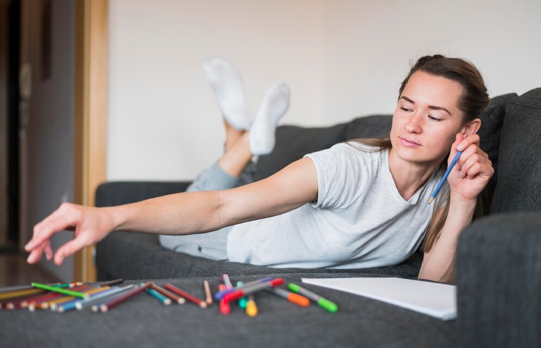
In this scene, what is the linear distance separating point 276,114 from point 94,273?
1164 millimetres

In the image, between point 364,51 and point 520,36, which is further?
point 364,51

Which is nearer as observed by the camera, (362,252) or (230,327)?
(230,327)

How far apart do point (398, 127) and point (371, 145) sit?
11 centimetres

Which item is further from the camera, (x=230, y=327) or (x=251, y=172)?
(x=251, y=172)

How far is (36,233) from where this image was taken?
786 mm

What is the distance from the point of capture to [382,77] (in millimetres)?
2396

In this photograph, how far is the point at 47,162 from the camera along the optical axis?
339 cm

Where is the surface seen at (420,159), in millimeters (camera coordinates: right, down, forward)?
(358, -35, 1291)

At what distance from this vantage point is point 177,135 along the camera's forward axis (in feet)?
8.71

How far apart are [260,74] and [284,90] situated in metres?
0.90

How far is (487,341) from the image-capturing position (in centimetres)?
62

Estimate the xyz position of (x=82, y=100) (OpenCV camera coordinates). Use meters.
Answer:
(-0.86, -0.34, 2.47)

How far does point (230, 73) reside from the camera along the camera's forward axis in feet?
6.95

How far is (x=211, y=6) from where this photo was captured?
2.73 metres

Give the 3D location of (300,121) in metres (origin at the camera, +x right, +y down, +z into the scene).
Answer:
(0.17, -0.29, 2.99)

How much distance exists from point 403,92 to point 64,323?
94cm

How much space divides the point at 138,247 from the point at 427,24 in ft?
4.56

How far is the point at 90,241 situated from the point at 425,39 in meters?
1.72

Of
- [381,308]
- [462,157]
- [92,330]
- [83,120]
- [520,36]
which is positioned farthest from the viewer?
[83,120]

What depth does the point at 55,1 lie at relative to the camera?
3.08 metres

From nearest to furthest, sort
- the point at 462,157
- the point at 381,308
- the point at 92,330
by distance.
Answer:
the point at 92,330
the point at 381,308
the point at 462,157

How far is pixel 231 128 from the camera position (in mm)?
2111
